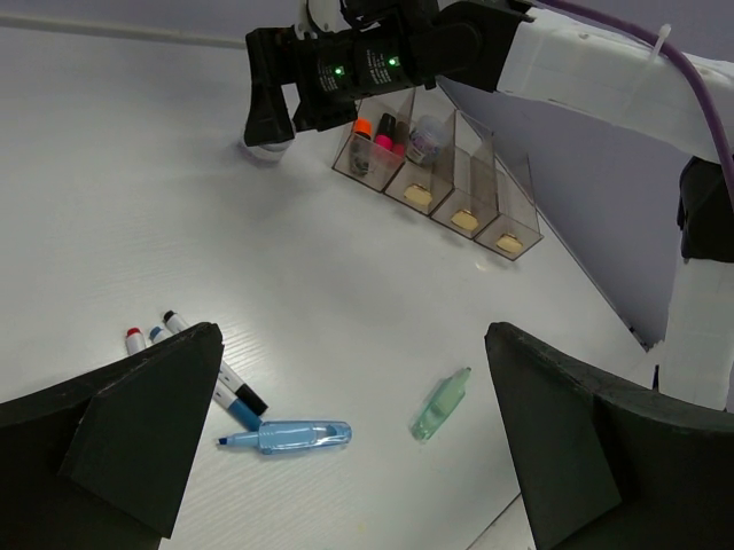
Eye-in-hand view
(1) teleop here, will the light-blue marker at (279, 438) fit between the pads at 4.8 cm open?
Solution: Yes.
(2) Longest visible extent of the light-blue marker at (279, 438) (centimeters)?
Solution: 11
